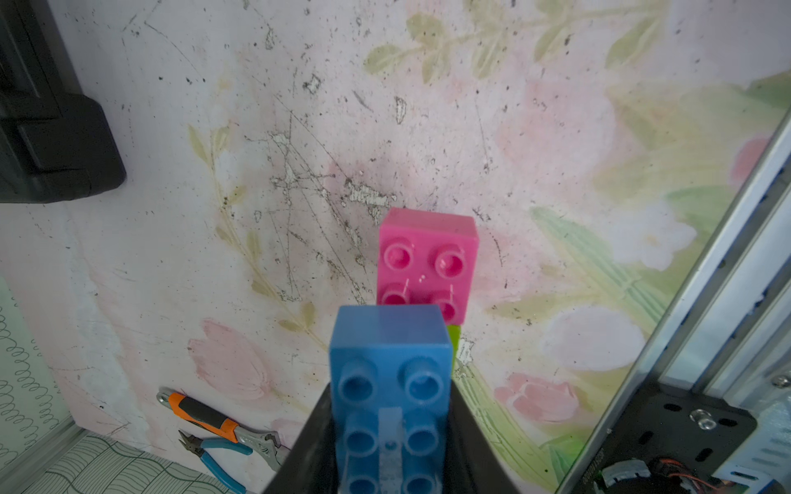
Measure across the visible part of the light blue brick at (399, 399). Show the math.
Physical size ≈ 3.0 cm
Endpoints: (331, 399), (449, 399)
Size in the image = 449 - 331 = 118 px
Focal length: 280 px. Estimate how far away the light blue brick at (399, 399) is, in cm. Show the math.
Distance from the camera = focal length × physical size / size in the image = 280 × 3.0 / 118 = 7.1 cm
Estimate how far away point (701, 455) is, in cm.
20.6
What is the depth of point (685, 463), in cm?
21.3
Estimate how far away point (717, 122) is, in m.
0.151
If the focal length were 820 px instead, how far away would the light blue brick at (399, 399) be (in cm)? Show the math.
Distance from the camera = focal length × physical size / size in the image = 820 × 3.0 / 118 = 20.8 cm
